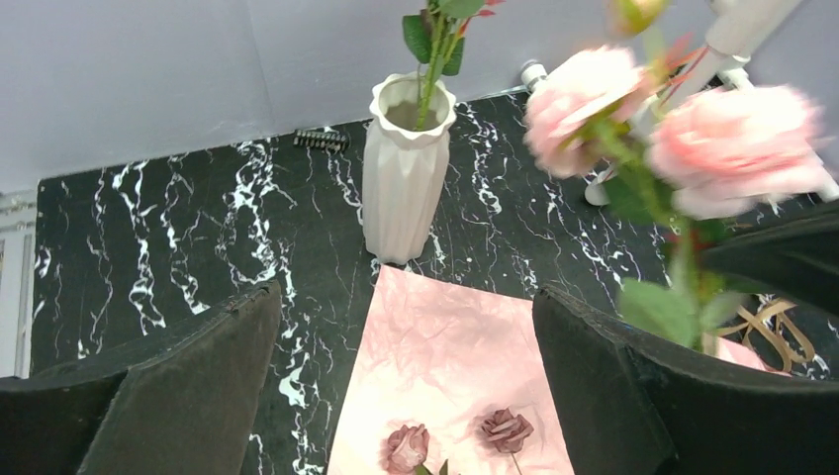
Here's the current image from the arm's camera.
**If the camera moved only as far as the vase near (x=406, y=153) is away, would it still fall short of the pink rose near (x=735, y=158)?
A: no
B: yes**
A: no

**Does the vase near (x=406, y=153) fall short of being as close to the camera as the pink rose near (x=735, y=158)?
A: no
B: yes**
B: yes

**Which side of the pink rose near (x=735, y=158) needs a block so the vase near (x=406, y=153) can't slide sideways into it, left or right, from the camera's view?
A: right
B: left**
B: left

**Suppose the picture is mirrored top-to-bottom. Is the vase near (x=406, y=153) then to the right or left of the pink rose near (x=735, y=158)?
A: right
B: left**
B: left

